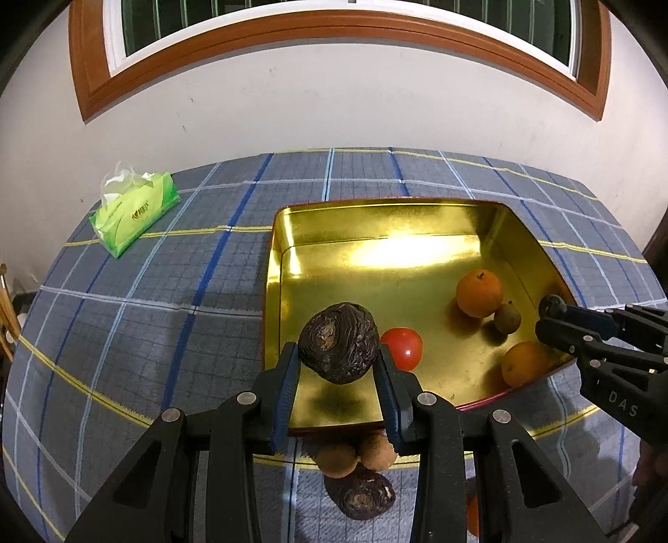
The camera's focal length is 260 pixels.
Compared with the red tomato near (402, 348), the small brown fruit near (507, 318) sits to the right in the photo.
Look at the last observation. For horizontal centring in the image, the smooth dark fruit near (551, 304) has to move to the left.
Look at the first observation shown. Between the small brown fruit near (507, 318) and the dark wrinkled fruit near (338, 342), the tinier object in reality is the small brown fruit.
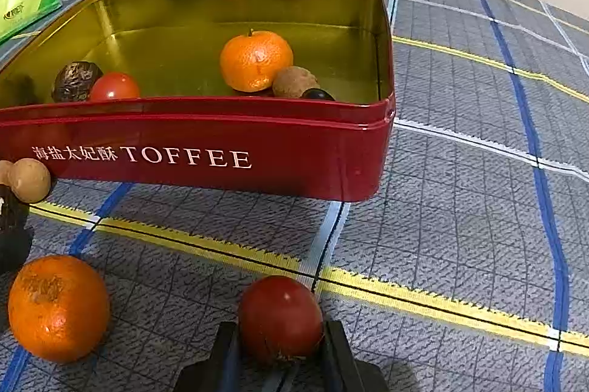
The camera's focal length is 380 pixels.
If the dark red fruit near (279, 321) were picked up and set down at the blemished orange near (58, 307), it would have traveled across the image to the left.
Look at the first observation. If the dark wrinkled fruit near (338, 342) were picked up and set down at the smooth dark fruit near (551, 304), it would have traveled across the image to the right.
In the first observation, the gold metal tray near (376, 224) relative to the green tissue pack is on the right.
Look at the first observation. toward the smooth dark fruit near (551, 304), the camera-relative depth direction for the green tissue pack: closer
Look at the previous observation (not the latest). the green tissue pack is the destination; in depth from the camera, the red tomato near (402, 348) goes farther
